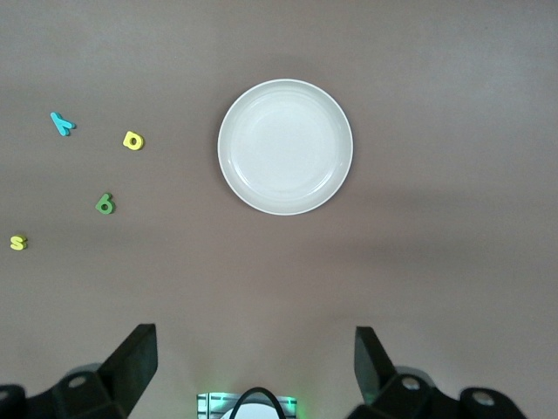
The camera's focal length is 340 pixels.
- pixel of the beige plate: column 285, row 147
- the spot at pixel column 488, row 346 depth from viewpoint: 630 mm
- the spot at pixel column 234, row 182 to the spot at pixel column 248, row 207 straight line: 52 mm
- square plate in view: No
